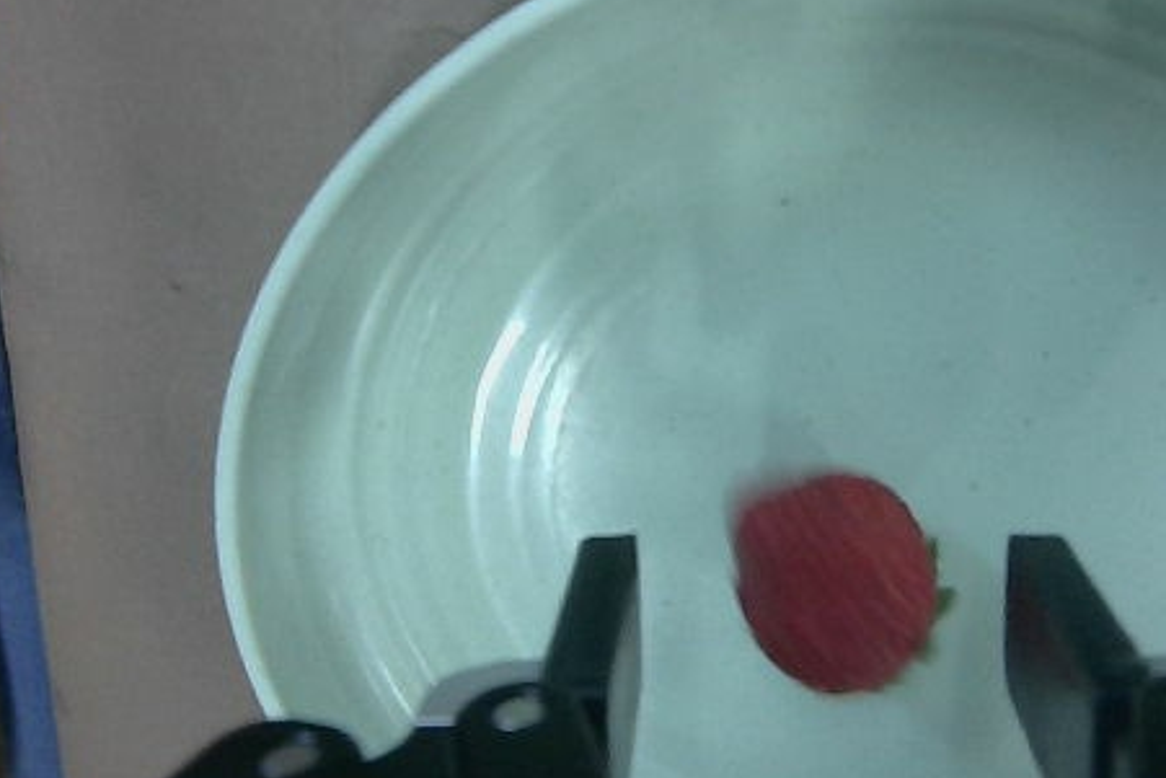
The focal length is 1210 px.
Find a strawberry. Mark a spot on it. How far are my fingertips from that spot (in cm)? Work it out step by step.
Where the fingertips would meet: pixel (826, 600), depth ≈ 15.9 cm
Strawberry: pixel (836, 562), depth ≈ 19.4 cm
Ahead = object depth - fingertip depth = 19.4 - 15.9 = 3.5 cm
Right of the fingertips ≈ 0.4 cm
Down from the fingertips ≈ 0.2 cm
Total distance = √(ahead² + right² + down²) = √(3.5² + 0.4² + 0.2²) = 3.5 cm
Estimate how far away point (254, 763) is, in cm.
10.1
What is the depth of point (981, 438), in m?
0.19
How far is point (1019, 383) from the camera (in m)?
0.18
